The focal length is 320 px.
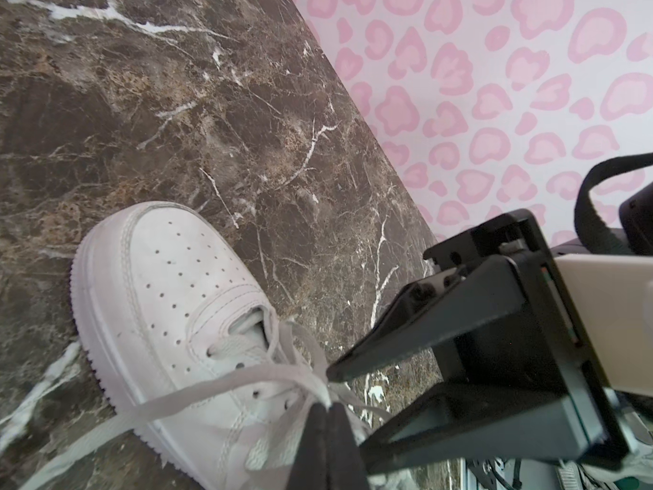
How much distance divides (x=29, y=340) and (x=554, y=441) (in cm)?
22.6

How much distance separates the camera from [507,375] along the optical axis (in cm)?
14.5

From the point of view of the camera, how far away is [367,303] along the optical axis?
1.262 ft

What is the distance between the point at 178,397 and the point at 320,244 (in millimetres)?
228

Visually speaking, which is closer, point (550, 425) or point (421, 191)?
point (550, 425)

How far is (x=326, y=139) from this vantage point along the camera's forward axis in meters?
0.457

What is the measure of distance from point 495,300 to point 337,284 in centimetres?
23.6

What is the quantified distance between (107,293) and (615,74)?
729 millimetres

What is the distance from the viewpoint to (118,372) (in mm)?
153

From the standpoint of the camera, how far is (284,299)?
0.283 m

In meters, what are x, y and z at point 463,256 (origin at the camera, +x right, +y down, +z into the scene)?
(0.073, 0.006, 0.174)

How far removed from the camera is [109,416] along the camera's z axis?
0.165 m

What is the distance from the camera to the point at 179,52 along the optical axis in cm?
29.3

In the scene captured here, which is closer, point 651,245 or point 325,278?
point 651,245

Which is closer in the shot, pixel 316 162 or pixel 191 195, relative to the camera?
pixel 191 195

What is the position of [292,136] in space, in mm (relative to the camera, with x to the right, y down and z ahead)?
(-43, -124, 387)

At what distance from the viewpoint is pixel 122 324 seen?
14.8 cm

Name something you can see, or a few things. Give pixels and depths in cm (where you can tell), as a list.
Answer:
- sneaker (176,288): 15.3 cm
- laces (185,398)
